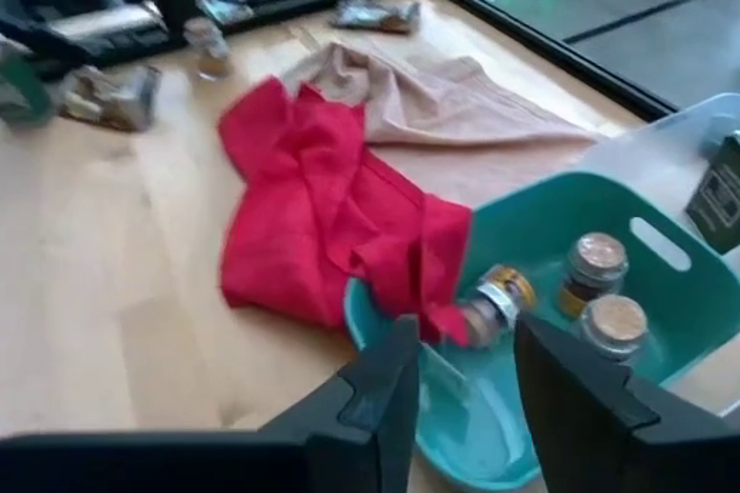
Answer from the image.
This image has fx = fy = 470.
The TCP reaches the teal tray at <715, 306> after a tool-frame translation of 160mm right, 67mm down and 149mm forward.
